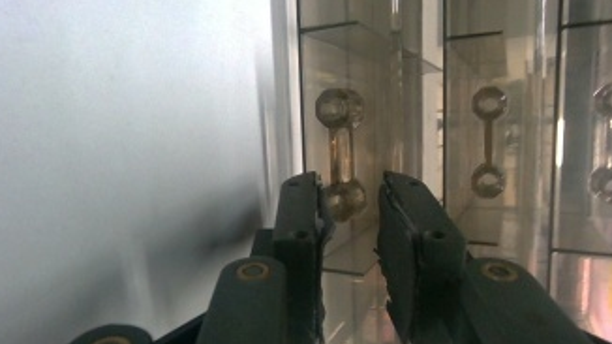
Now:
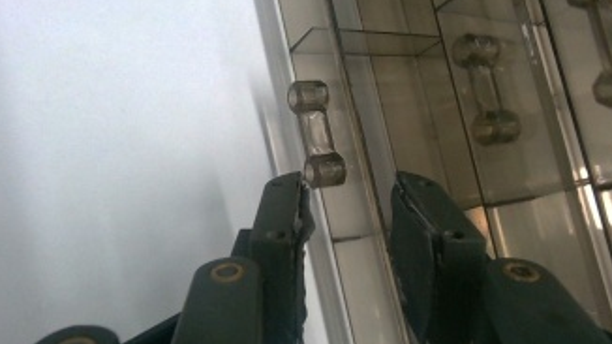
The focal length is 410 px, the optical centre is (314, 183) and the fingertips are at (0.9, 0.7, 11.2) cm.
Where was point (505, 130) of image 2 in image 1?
[491, 187]
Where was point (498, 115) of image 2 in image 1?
[491, 173]
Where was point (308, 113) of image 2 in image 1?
[339, 130]
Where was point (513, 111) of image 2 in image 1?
[504, 168]
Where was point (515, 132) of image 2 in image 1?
[500, 188]
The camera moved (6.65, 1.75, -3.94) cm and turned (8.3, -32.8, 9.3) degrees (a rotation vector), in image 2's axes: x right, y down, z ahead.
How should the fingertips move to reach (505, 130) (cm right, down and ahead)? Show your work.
Same point in image 1: (491, 187)
Lens distortion: small
Corrected for the turn = (491, 187) rotated by (-8.3, 32.8, -9.3) degrees = (932, 195)
Parallax in x = 932 - 505 = 427 px
Pixels from centre = 932 - 314 = 618 px
Depth = (focal length * move right - pixels from centre * move ahead) / parallax = (410 * 6.65 - 618 * (-3.94)) / 427 = (2726.5 - (-2434.92)) / 427 = 5161.42 / 427 = 12.1 cm
Right of the camera = (x - centre x) * depth / focal length = (505 - 314) * 12.1 / 410 = 5.6 cm
Down from the camera = (y - centre y) * depth / focal length = (130 - 183) * 12.1 / 410 = -1.6 cm
From the fingertips = (right, down, depth) - fingertips = (5.6, -1.6, 12.1) - (0.9, 0.7, 11.2) = (4.7, -2.3, 0.9) cm
Between the fingers? no
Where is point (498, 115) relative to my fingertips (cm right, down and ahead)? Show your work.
Same point in image 1: (491, 173)
Lens distortion: small
Corrected for the turn = (491, 173) rotated by (-8.3, 32.8, -9.3) degrees = (923, 172)
Parallax in x = 923 - 498 = 425 px
Pixels from centre = 923 - 314 = 609 px
Depth = (focal length * move right - pixels from centre * move ahead) / parallax = (410 * 6.65 - 609 * (-3.94)) / 425 = (2726.5 - (-2399.46)) / 425 = 5125.96 / 425 = 12.1 cm
Right of the camera = (x - centre x) * depth / focal length = (498 - 314) * 12.1 / 410 = 5.4 cm
Down from the camera = (y - centre y) * depth / focal length = (115 - 183) * 12.1 / 410 = -2.0 cm
From the fingertips = (right, down, depth) - fingertips = (5.4, -2.0, 12.1) - (0.9, 0.7, 11.2) = (4.5, -2.7, 0.9) cm
Between the fingers? no
